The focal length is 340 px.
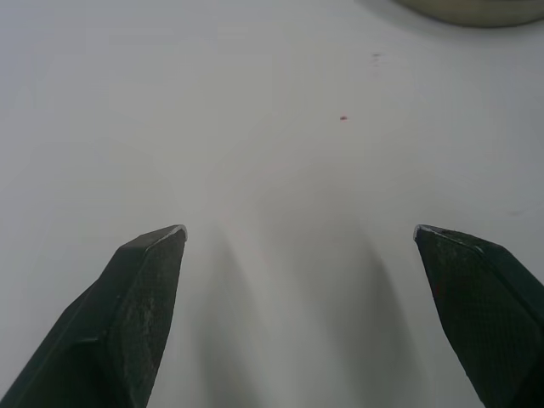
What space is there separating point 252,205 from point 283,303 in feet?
0.125

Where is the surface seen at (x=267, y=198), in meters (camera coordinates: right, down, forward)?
(-0.003, -0.002, 0.131)

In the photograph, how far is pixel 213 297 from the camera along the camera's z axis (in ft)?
0.381

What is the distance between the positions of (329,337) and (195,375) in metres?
0.044

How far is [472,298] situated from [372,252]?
4.7 centimetres

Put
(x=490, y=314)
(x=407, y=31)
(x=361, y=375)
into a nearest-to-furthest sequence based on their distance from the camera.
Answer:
1. (x=490, y=314)
2. (x=361, y=375)
3. (x=407, y=31)

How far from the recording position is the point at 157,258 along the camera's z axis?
0.257 ft

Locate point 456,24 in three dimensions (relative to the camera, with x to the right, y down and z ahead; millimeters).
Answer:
(83, -82, 153)

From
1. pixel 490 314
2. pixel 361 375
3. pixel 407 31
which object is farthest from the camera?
pixel 407 31

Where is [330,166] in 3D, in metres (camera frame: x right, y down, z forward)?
(0.022, -0.015, 0.134)

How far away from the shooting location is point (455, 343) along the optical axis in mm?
80

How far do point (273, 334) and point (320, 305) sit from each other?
0.018 metres

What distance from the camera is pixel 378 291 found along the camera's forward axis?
0.116 meters

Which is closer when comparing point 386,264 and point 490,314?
point 490,314

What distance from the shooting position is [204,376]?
0.106m

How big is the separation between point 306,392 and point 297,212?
60 millimetres

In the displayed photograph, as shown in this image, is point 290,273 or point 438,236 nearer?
point 438,236

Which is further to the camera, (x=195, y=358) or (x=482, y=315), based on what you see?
(x=195, y=358)

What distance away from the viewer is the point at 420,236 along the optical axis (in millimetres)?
98

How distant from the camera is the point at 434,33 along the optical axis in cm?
15.0

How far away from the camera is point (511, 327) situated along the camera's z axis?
0.206ft

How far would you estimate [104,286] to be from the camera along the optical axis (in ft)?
0.210

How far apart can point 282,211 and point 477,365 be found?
77 millimetres
